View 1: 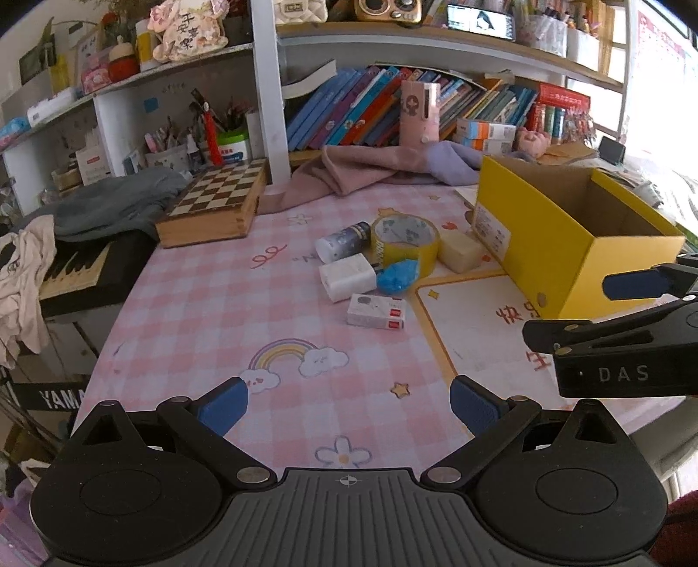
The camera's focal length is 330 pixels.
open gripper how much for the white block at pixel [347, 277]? 0.057 m
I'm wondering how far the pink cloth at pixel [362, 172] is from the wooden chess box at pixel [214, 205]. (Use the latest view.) 0.277 m
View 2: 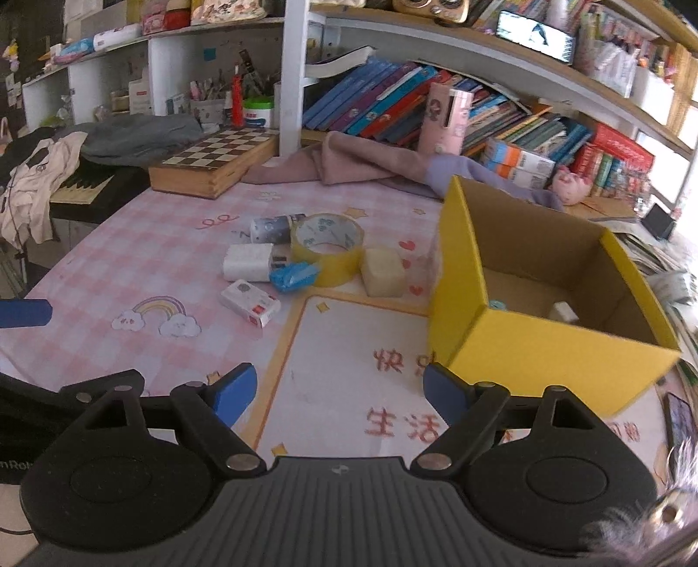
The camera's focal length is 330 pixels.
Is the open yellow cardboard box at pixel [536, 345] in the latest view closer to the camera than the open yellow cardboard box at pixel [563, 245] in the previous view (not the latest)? Yes
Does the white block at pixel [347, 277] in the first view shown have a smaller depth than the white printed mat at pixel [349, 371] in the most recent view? No
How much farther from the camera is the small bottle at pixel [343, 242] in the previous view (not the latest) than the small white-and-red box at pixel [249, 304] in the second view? 0.083 m
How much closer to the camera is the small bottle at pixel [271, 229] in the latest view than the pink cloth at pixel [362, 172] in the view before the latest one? 0.185 m
